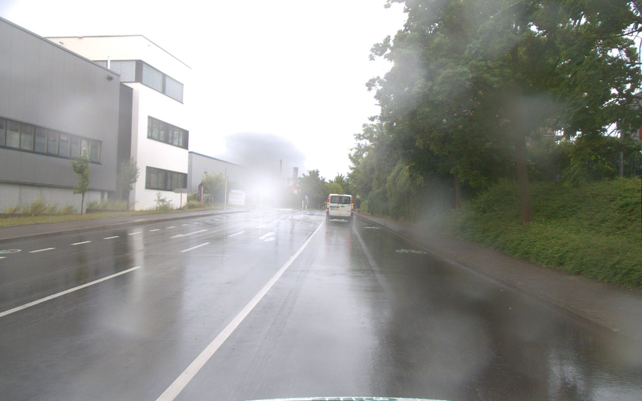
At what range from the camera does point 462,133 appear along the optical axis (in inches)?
766

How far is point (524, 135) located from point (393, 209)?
64.3ft

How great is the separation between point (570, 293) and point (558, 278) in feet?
6.72

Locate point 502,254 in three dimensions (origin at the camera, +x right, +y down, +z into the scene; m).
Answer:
(5.22, 1.63, 16.02)

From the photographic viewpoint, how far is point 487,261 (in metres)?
14.1

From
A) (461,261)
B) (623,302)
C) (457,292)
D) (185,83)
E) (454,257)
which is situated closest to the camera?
(623,302)

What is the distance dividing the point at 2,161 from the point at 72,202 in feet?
19.6

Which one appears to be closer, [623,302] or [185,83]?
[623,302]

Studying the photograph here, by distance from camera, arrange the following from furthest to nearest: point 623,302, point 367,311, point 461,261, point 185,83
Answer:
point 185,83
point 461,261
point 623,302
point 367,311

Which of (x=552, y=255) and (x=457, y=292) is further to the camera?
(x=552, y=255)

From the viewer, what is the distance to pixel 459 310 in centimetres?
800

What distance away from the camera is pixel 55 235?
1696 centimetres

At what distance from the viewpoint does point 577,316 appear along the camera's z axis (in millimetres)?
7701

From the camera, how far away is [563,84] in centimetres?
1087

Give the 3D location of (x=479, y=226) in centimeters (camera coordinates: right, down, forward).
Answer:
(588, 107, 2067)

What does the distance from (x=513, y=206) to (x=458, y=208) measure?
3967mm

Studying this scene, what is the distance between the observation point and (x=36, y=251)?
44.4 feet

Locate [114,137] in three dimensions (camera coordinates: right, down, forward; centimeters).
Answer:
(-1388, -371, 3540)

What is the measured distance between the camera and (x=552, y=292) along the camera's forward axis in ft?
30.3

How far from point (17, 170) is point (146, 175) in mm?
14770

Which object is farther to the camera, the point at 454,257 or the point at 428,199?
the point at 428,199

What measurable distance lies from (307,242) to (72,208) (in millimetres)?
14791

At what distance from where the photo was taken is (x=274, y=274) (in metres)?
10.8
